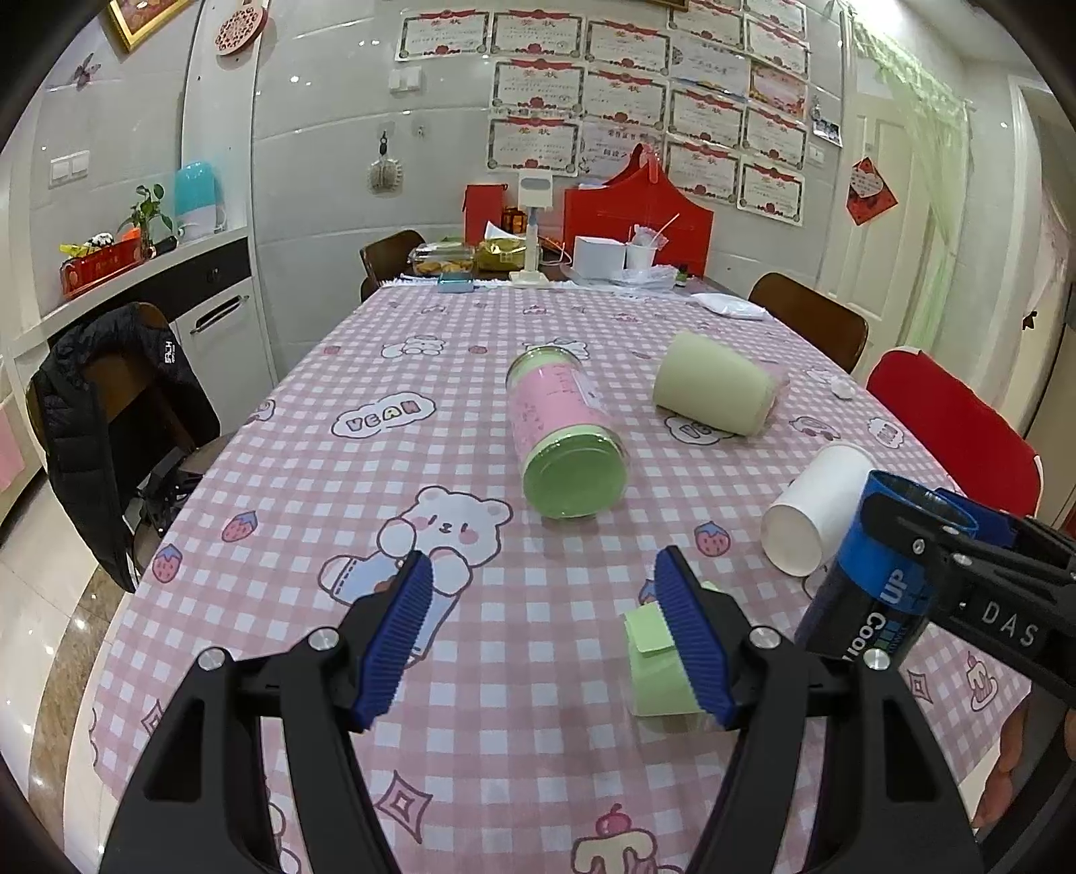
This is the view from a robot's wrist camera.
In image pixel coordinates, with x growing rightward, does the white paper cup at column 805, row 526 have a smaller x value than the green lid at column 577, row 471?
=> No
Suppose the white paper cup and the green lid swapped spots. In the image, which side of the white paper cup would the green lid then be on: left or right?
=> Right
